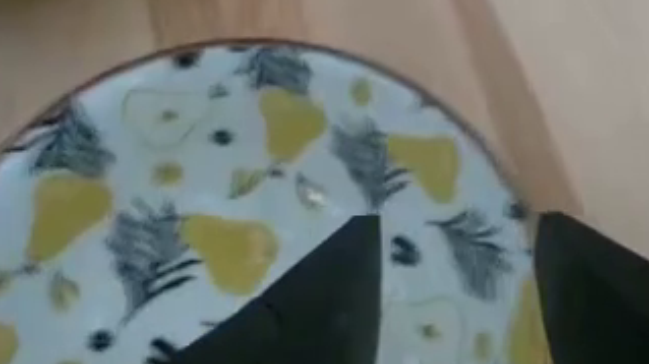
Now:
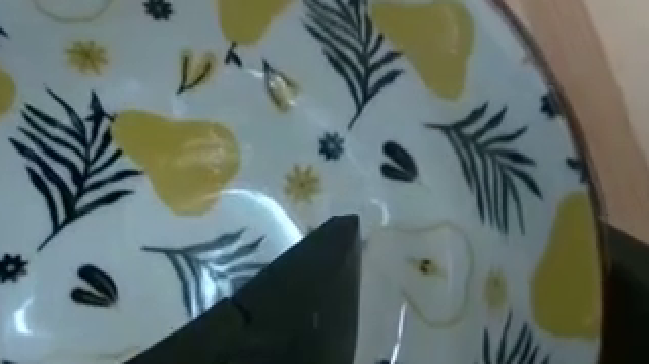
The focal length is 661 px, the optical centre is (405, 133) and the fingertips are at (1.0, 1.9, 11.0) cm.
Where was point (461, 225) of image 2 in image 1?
[453, 298]
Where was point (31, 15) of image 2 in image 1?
[132, 146]
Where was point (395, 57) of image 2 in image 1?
[403, 173]
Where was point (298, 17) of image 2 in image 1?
[327, 143]
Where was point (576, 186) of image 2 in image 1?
[530, 269]
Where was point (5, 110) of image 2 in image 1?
[104, 217]
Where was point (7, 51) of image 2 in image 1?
[112, 173]
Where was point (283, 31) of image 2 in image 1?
[315, 153]
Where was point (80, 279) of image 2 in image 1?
[152, 349]
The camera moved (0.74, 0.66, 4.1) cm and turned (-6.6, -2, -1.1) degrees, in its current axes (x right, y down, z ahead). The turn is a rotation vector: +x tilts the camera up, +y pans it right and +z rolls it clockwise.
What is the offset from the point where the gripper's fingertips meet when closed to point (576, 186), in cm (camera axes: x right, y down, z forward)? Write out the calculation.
In image 1: (530, 269)
Lens distortion: too large to triangulate
Depth by eye ~ 9.2 cm
Right of the camera = (x - centre x) * depth / focal length = (576 - 405) * 9.2 / 661 = 2.4 cm
Down from the camera = (y - centre y) * depth / focal length = (186 - 133) * 9.2 / 661 = 0.7 cm
Offset = (right, down, depth) - fingertips = (2.4, 0.7, 9.2) - (1.0, 1.9, 11.0) = (1.4, -1.2, -1.8) cm
Between the fingers? maybe
